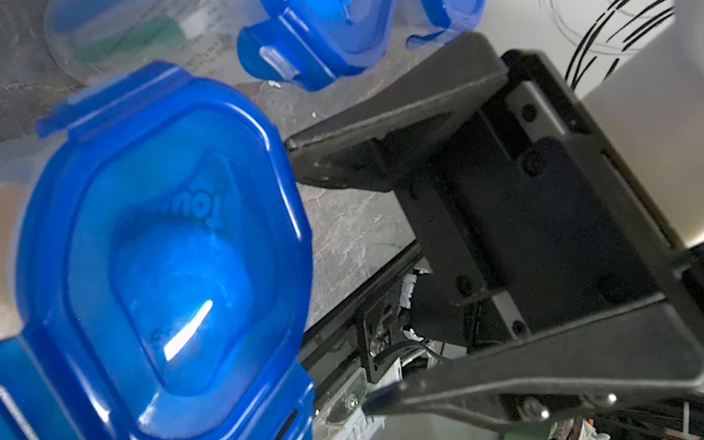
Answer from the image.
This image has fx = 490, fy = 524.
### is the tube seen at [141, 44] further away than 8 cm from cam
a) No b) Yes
b)

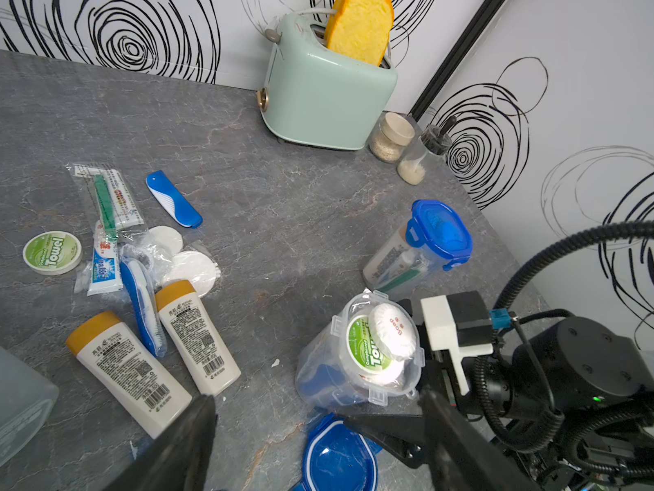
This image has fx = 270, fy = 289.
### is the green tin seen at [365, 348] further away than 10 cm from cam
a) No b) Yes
b)

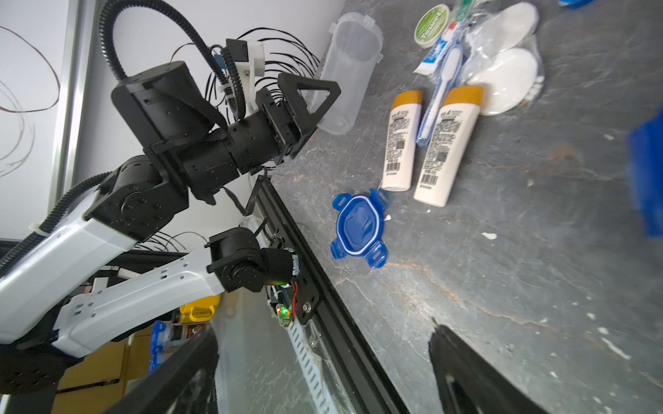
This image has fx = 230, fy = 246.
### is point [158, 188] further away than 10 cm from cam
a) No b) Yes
b)

